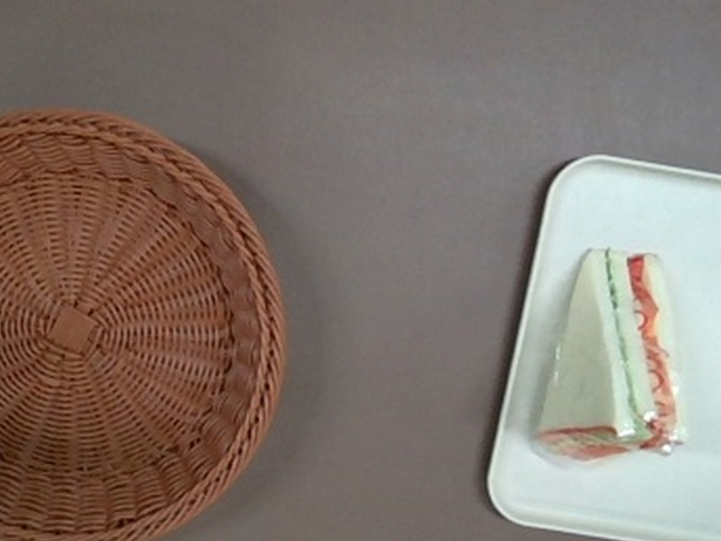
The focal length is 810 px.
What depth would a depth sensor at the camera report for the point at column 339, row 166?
approx. 22.4 in
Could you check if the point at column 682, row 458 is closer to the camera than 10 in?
no
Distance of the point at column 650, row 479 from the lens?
approx. 23.9 in
